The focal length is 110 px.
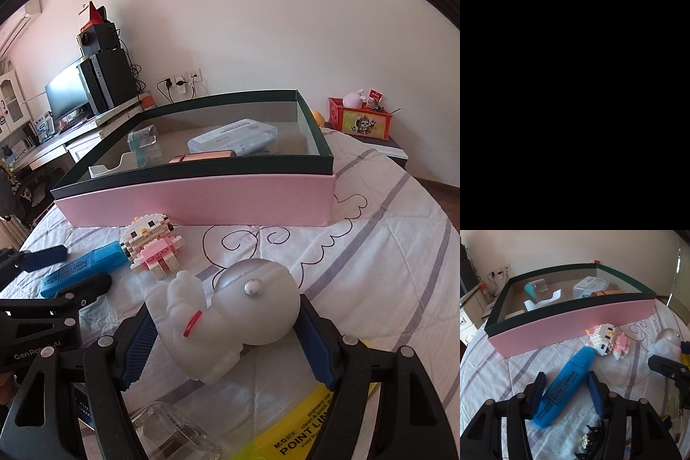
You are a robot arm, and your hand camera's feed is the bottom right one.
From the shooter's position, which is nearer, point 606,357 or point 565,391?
point 565,391

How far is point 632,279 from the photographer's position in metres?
0.187

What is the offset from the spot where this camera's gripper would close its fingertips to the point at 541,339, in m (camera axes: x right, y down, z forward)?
(-0.032, -0.043, 0.007)

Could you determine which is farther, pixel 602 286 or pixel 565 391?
pixel 602 286

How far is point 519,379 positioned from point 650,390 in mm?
163

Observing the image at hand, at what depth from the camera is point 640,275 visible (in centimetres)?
137.9

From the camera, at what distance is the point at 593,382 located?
0.309 ft

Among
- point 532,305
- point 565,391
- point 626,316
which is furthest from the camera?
point 626,316

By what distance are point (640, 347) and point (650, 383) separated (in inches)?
2.24

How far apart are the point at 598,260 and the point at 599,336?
4.832 ft

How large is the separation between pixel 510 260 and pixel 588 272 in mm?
1079

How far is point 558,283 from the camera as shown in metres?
0.285

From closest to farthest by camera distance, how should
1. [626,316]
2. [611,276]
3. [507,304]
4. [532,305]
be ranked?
[532,305] → [626,316] → [507,304] → [611,276]

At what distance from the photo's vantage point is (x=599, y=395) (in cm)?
7.7

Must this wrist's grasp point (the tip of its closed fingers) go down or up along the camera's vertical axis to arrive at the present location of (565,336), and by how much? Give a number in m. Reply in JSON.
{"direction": "up", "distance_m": 0.048}

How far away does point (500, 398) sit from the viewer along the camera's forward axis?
0.317 ft

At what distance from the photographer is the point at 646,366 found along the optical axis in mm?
124

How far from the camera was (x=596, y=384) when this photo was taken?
92 mm

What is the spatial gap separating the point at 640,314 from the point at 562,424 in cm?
20.6

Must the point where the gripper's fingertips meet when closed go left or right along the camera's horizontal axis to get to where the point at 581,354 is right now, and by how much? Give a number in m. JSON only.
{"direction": "right", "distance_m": 0.018}

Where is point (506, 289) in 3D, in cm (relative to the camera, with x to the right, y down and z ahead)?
(-15.8, -13.4, 19.6)

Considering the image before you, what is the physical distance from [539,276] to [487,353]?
25.1 centimetres

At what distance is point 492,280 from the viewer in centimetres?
79.6

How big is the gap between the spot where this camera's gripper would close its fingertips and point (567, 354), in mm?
27

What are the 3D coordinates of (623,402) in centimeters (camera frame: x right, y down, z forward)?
(3.7, 4.2, 6.7)

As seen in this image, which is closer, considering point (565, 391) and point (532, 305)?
point (565, 391)

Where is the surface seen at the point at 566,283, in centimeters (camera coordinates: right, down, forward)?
(-2.2, -18.3, 28.6)
